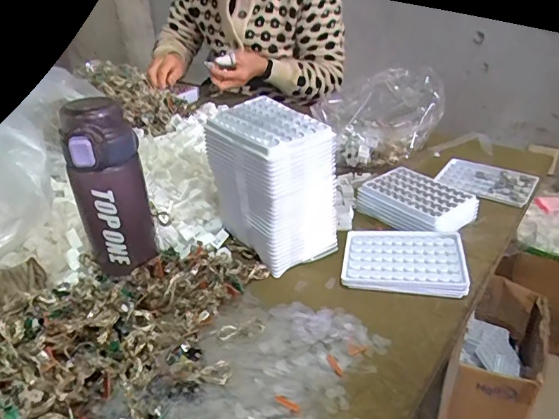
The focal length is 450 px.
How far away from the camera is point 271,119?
1.603ft

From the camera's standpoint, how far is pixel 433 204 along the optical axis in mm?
560

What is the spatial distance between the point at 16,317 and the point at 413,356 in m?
0.353

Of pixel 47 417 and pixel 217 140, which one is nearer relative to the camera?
pixel 47 417

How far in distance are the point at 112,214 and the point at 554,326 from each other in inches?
47.04

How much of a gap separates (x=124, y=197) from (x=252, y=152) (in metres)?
0.142

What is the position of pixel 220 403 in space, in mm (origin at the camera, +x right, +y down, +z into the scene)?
(-47, 156, 361)

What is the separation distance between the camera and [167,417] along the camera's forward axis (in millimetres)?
358

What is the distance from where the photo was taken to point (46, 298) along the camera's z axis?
17.24 inches

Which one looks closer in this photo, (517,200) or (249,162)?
(249,162)

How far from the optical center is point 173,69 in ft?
3.614

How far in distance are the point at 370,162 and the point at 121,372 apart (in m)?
0.475

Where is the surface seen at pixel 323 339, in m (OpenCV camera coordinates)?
(0.042, 0.123, 0.425)

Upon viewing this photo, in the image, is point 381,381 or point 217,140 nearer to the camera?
point 381,381

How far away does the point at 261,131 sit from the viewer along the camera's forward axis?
466 millimetres

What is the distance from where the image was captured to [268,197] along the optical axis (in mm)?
461

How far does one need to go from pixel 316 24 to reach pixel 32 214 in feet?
3.123

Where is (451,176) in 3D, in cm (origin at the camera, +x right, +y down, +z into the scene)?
(26.3, -5.1, 68.7)

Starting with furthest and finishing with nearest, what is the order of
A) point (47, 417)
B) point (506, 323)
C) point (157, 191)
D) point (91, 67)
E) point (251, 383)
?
point (506, 323)
point (91, 67)
point (157, 191)
point (251, 383)
point (47, 417)

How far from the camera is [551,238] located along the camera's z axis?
3.781ft

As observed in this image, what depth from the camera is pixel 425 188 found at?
23.35 inches

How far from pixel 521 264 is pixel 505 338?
18.0 cm

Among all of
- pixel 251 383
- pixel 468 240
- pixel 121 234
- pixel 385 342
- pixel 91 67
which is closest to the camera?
pixel 251 383
